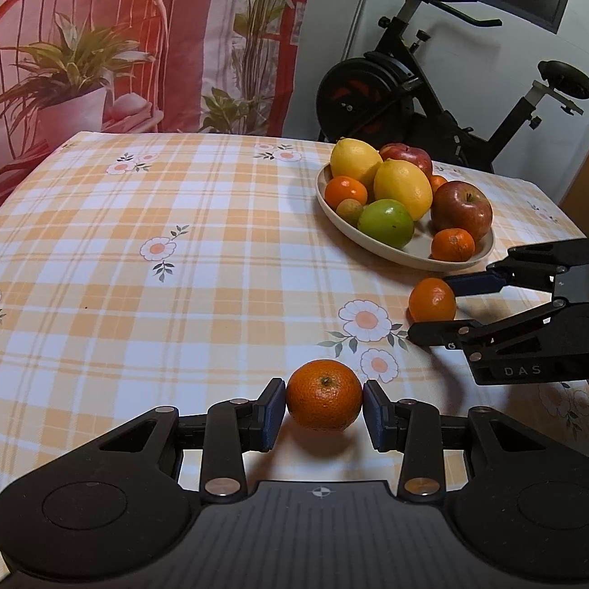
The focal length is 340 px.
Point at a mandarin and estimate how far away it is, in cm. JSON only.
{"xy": [324, 395], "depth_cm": 14.3}
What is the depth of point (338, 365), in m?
0.155
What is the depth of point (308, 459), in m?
0.172
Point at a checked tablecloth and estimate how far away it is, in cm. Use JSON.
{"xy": [147, 295], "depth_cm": 22.2}
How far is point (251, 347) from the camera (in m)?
0.213
